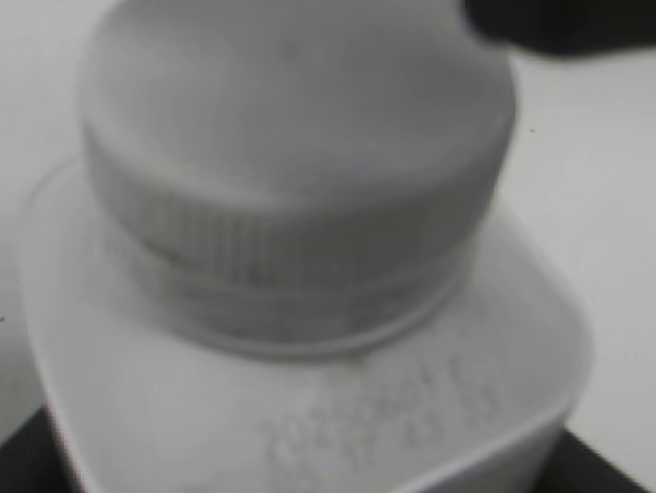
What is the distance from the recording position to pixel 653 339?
176mm

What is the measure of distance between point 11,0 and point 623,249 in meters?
0.197

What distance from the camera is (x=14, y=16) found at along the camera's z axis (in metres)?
0.230

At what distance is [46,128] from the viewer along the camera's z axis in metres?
0.202

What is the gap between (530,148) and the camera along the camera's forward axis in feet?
0.679

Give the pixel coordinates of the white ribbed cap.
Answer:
(295, 122)

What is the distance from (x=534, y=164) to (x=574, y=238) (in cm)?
2.5

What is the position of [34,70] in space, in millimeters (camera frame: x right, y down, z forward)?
(-87, -52, 216)

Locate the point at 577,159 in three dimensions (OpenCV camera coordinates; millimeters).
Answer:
(66, -23, 205)

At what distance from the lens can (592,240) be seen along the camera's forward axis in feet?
0.626

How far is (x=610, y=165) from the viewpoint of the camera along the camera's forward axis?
20.5cm

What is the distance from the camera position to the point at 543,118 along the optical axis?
214 millimetres

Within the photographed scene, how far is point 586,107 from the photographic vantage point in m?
0.217
